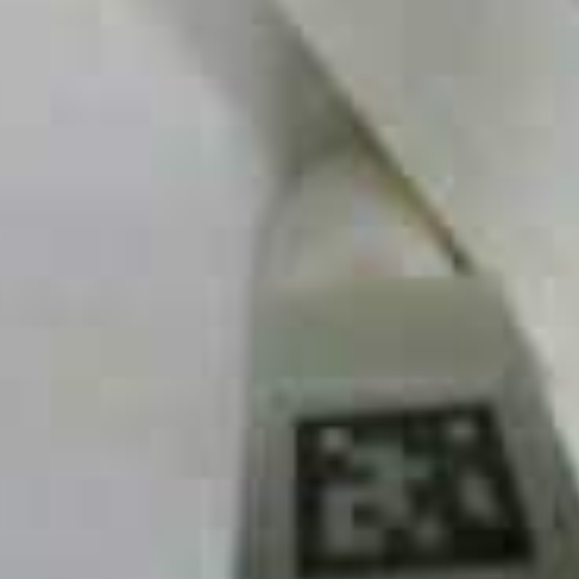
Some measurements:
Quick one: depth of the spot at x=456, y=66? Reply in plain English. About 0.126 m.
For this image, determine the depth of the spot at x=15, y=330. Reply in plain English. The spot at x=15, y=330 sits about 0.157 m away.
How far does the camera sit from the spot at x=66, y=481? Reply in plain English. 0.161 m.
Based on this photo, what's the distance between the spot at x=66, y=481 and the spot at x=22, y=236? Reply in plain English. Approximately 0.023 m.
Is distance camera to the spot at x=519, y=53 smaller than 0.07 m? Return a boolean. False
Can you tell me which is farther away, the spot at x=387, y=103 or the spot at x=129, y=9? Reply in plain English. The spot at x=129, y=9 is the more distant one.
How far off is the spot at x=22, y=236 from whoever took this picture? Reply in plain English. It's about 0.155 m away.
